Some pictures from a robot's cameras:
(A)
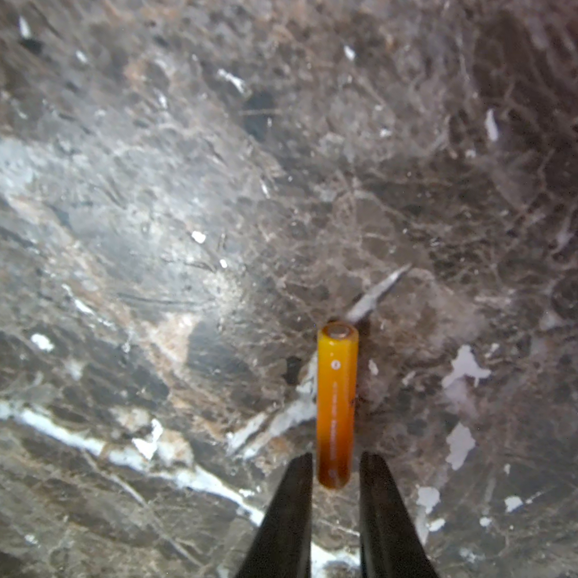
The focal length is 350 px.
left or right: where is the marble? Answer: left
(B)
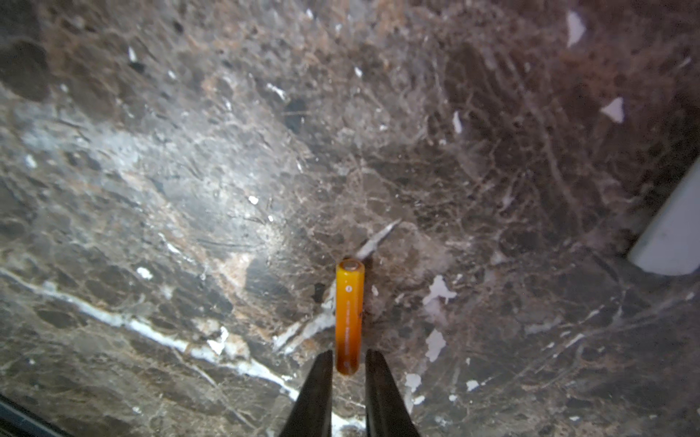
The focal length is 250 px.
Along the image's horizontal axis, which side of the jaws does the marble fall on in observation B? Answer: left
